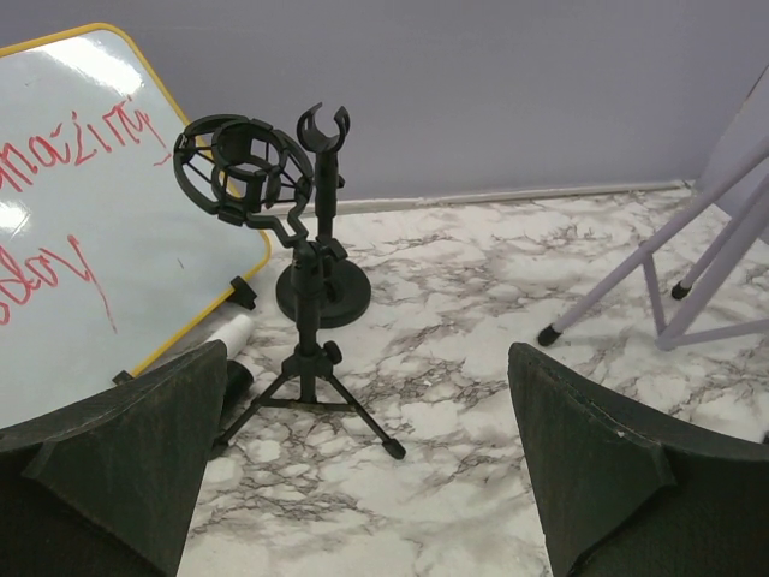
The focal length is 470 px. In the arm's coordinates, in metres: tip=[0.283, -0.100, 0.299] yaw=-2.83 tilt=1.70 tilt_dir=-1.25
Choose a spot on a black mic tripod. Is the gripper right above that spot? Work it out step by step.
Black mic tripod: pixel (231, 132)
Where the gripper would land: below the picture
Error right in the picture ~ -0.099 m
Error up in the picture ~ 0.223 m
Picture right, in the arm's axes = (cos(yaw), sin(yaw)) = (cos(-2.83), sin(-2.83)) = (-0.952, -0.307)
Picture up, in the arm's axes = (-sin(yaw), cos(yaw)) = (0.307, -0.952)
Move = error right * picture right + error up * picture up = -0.099 * (-0.952, -0.307) + 0.223 * (0.307, -0.952) = (0.163, -0.182) m
Goal = tip + move = (0.283, -0.100) + (0.163, -0.182) = (0.446, -0.282) m
Distance to move = sqrt(0.163**2 + (-0.182)**2) = 0.244 m
Lined up (within 0.02 m)? 0.244 >= 0.02, so no
